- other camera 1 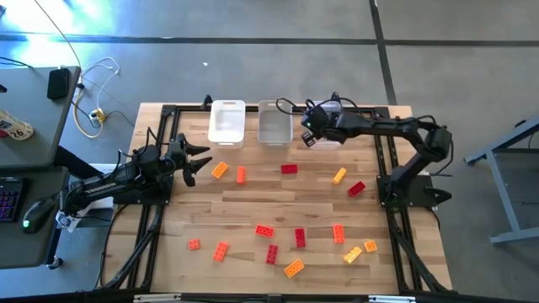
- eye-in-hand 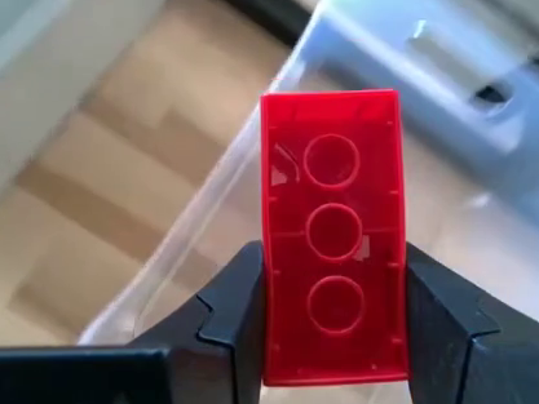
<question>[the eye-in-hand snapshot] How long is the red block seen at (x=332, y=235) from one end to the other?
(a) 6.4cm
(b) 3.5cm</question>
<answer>a</answer>
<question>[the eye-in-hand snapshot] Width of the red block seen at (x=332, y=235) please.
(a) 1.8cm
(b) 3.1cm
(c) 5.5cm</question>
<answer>b</answer>
